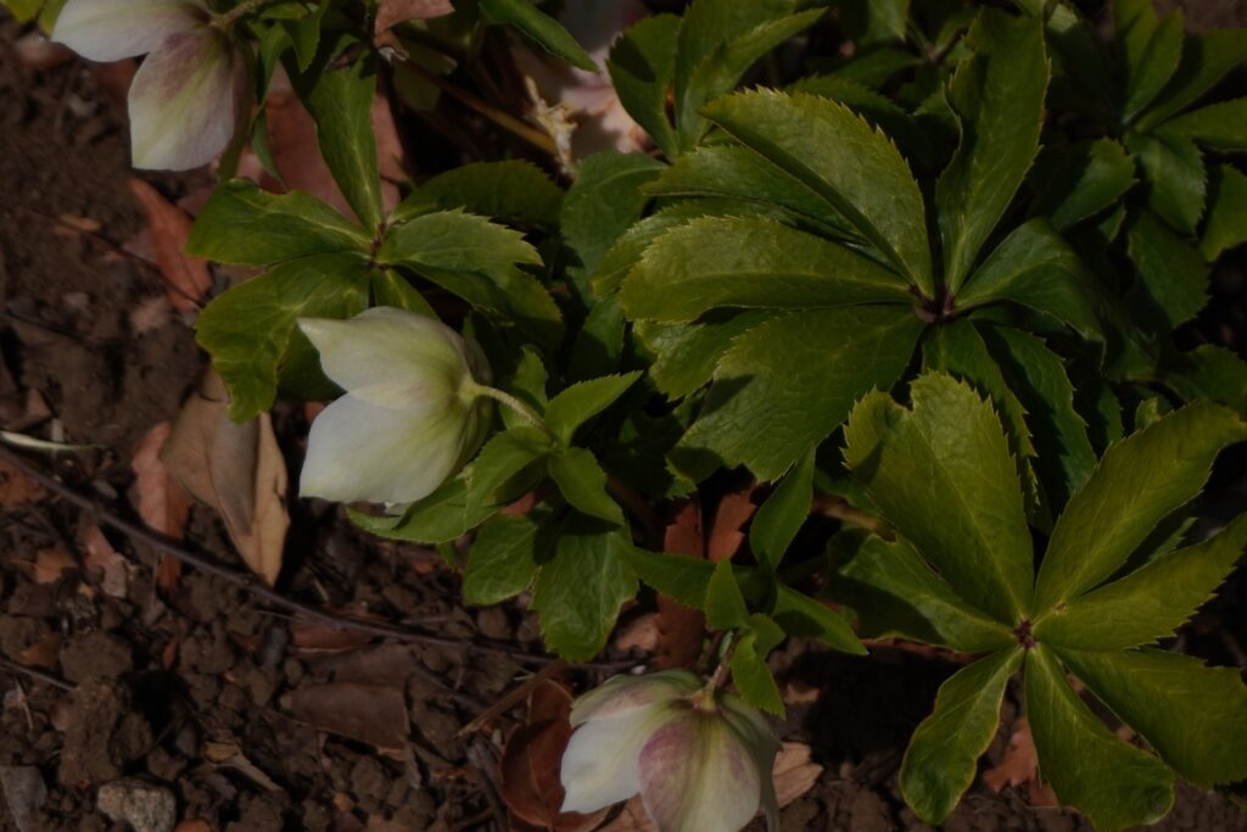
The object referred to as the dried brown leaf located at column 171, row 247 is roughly 5.7 cm long.
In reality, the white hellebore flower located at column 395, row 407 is 5.8 cm wide.
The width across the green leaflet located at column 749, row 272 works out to 2.7 cm.
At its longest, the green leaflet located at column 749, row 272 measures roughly 8.4 cm.
